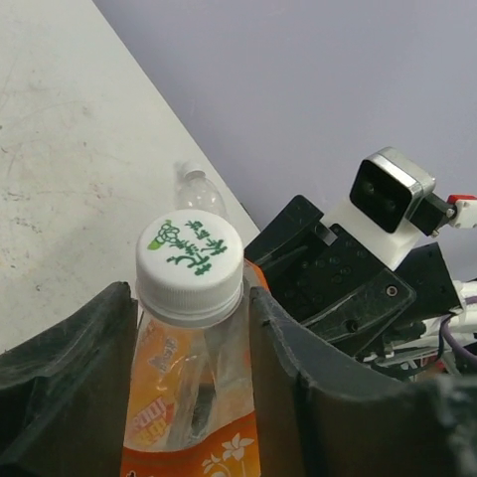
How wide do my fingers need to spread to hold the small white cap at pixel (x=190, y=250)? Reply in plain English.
Best guess: 3.2 cm.
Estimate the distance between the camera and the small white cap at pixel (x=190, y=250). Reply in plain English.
About 13.0 cm.
